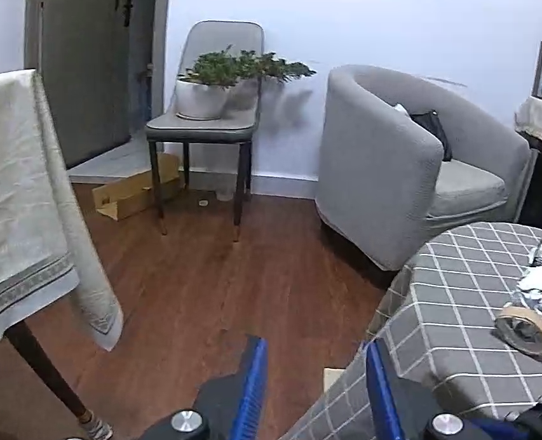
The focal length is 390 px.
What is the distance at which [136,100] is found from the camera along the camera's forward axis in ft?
8.875

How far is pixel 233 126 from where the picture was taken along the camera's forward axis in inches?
53.83

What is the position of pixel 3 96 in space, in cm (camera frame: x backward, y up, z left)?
(-34.4, 14.1, 30.0)

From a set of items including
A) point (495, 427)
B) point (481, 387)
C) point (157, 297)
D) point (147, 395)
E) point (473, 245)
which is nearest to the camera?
point (495, 427)

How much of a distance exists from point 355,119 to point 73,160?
188.4 cm

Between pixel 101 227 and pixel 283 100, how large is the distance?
3.178 ft

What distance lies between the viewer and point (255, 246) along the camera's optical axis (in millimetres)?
1469

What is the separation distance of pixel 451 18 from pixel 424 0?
5.90 inches

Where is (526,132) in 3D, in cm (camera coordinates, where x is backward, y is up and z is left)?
(-155.3, 44.9, -120.6)

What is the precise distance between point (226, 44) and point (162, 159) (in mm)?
626

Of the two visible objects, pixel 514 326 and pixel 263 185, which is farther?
pixel 263 185

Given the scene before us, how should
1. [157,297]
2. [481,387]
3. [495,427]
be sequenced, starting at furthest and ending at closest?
1. [157,297]
2. [481,387]
3. [495,427]

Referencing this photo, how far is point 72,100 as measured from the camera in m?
2.144

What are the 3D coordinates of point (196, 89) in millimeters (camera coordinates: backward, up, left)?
(-1364, 477, 281)

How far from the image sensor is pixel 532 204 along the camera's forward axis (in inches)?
59.70

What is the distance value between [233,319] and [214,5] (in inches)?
52.90

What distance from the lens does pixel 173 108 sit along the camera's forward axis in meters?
1.575

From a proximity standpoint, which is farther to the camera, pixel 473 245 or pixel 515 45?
pixel 515 45

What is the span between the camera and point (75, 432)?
0.700m

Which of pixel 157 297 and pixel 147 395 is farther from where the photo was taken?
pixel 157 297

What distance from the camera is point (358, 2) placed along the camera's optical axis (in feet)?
4.913

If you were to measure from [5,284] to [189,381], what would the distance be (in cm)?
60.1

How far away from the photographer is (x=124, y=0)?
2.238m
